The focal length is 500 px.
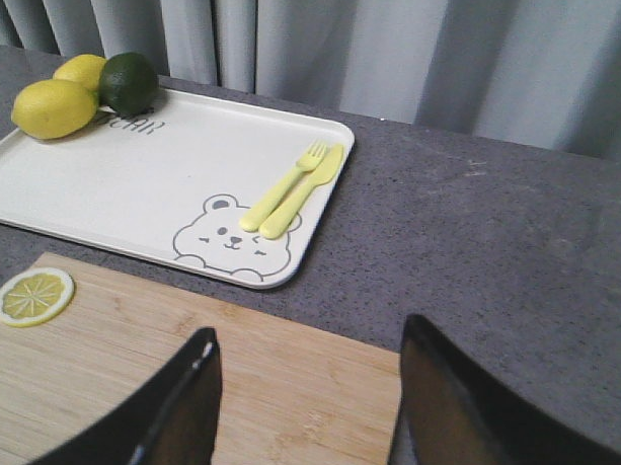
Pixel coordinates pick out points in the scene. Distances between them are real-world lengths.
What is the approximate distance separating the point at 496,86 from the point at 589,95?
0.333 feet

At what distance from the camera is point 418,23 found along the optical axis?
56.3cm

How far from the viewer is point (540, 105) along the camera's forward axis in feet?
1.972

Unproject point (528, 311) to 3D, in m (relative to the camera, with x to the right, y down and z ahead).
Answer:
(0.184, 0.067, 0.429)

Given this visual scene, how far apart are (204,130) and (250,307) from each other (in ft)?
0.880

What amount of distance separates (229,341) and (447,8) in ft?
1.363

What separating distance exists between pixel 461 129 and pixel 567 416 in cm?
40.7

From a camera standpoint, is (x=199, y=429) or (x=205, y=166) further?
(x=205, y=166)

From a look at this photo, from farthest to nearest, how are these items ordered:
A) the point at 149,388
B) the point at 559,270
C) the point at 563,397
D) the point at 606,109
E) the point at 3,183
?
the point at 606,109 → the point at 3,183 → the point at 559,270 → the point at 563,397 → the point at 149,388

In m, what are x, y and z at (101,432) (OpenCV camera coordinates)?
(-0.030, 0.029, 0.073)

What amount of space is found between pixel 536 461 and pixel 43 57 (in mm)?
810

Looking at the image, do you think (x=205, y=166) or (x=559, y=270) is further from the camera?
(x=205, y=166)

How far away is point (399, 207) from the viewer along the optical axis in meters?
0.518

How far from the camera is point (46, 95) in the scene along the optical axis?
1.765 feet

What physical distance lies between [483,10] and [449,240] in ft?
0.870

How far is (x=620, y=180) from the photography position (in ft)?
1.826

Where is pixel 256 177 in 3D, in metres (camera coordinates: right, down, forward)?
(-0.058, -0.059, 0.537)

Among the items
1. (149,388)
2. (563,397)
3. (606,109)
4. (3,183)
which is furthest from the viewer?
(606,109)

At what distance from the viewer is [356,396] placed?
35.1 cm

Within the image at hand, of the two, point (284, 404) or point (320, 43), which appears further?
point (320, 43)

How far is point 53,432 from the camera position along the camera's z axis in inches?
12.92

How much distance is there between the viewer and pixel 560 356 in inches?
15.72

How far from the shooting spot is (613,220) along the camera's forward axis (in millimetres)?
511
